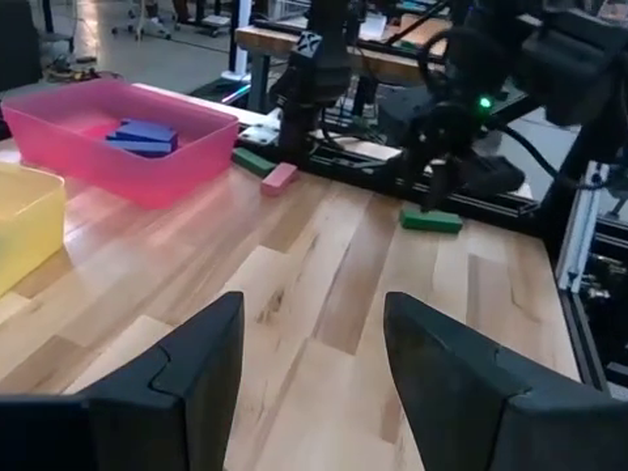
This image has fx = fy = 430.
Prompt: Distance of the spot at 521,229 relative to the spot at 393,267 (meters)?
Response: roughly 0.221 metres

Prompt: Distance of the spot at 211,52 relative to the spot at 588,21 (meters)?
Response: roughly 4.785 metres

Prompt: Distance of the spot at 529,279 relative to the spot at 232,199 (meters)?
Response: roughly 0.358 metres

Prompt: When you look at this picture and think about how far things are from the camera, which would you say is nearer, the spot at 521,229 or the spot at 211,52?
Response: the spot at 521,229

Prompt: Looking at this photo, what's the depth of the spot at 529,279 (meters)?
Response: roughly 0.492 metres

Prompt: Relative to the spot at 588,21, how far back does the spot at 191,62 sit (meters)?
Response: roughly 3.802 metres

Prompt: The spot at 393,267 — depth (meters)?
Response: roughly 0.465 metres

